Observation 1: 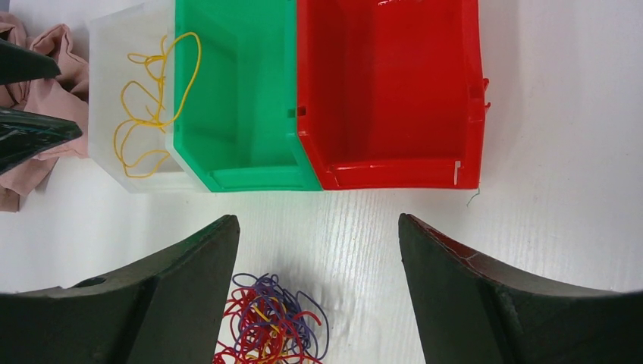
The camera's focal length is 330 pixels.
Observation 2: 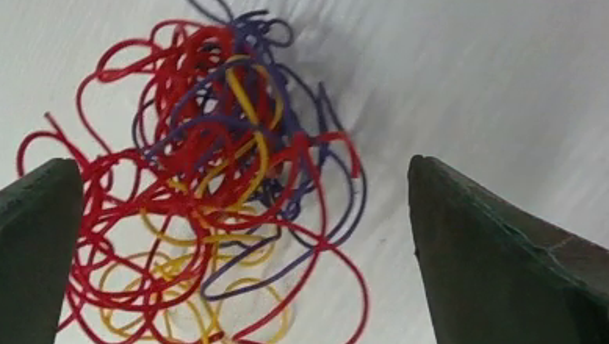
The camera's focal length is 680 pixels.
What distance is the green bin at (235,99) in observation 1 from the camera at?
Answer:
The camera is 34.8 cm from the green bin at (235,99) in observation 1.
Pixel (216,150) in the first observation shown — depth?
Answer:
The depth is 31.8 cm.
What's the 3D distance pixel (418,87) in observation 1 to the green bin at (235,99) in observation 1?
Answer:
Looks like 18.7 cm.
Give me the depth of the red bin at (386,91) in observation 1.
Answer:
Roughly 28.8 cm from the viewpoint.
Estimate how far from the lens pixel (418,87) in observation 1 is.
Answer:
About 27.7 cm.
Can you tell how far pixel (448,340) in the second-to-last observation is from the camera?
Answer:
Its depth is about 9.1 cm.
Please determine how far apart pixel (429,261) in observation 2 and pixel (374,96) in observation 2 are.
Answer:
Roughly 12.7 cm.
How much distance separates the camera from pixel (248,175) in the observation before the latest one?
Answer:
29.3 cm or so.
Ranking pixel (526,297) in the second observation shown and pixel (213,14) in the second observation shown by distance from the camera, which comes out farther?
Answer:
That would be pixel (213,14) in the second observation shown.
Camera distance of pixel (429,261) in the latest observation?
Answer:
I'd say 13.7 cm.
